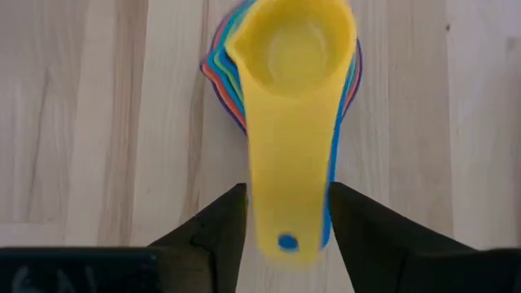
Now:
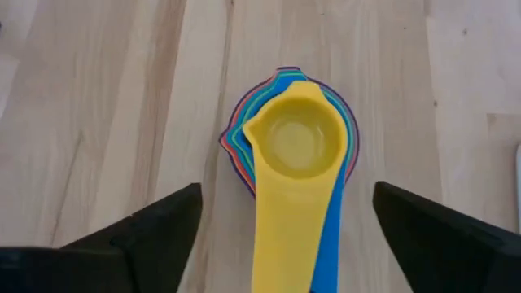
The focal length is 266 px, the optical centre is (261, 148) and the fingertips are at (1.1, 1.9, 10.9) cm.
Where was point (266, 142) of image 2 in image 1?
[254, 55]
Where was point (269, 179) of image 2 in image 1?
[258, 96]
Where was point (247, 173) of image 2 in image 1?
[235, 104]
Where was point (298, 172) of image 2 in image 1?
[295, 89]
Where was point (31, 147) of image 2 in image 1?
out of view
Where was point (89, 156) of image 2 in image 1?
[59, 97]
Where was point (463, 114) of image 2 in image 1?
[479, 38]
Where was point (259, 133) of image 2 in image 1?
[244, 47]
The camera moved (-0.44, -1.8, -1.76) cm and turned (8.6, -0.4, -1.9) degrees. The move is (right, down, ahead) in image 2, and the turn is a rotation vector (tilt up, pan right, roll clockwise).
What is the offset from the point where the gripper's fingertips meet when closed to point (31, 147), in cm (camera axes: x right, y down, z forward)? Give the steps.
Same point in image 1: out of view, so can't triangulate
Depth ≈ 21.3 cm
Right of the camera ≈ -18.7 cm
Down from the camera ≈ -0.1 cm
From the fingertips = (right, down, depth) - fingertips = (-18.7, -0.1, 21.3) - (1.1, 1.9, 10.9) = (-19.8, -2.0, 10.4) cm
Between the fingers? no
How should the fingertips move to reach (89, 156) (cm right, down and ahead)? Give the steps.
Same point in image 1: (59, 97)
Lens distortion: small
With the camera's turn undone = (59, 97) rotated by (-8.6, 0.4, 1.9) degrees = (67, 131)
Shift in y = 131 - 156 = -25 px
Pixels from centre = 131 - 148 = -17 px
Depth = (focal length × move down - pixels from centre × move ahead) / shift = (266 × (-1.8) - (-17) × (-1.76)) / (-25) = (-478.8 - 29.92) / (-25) = -508.72 / (-25) = 20.3 cm
Right of the camera ≈ -13.3 cm
Down from the camera ≈ 0.6 cm
From the fingertips = (right, down, depth) - fingertips = (-13.3, 0.6, 20.3) - (1.1, 1.9, 10.9) = (-14.4, -1.3, 9.4) cm
Between the fingers? no
